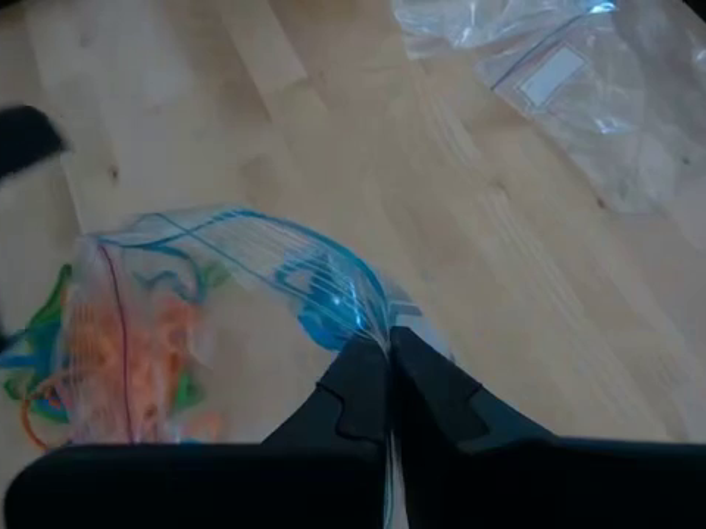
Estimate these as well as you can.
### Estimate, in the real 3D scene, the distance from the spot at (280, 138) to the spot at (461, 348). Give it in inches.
8.2 inches

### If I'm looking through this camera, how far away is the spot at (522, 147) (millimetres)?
I'd estimate 355 millimetres.

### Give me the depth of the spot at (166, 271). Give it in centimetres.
Around 34.0 centimetres.

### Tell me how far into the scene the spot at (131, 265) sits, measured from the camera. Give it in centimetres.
It's 34.2 centimetres away.

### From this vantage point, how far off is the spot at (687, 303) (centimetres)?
The depth is 31.0 centimetres.

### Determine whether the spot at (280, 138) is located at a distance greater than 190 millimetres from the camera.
yes

